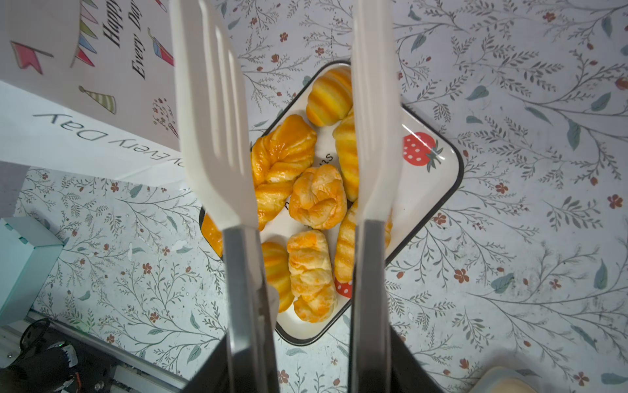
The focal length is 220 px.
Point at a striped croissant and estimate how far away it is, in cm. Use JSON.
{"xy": [345, 130], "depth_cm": 30.6}
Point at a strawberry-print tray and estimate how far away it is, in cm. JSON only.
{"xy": [430, 179], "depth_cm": 31.9}
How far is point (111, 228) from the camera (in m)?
0.410
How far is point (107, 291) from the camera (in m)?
0.396
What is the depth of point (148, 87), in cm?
23.9
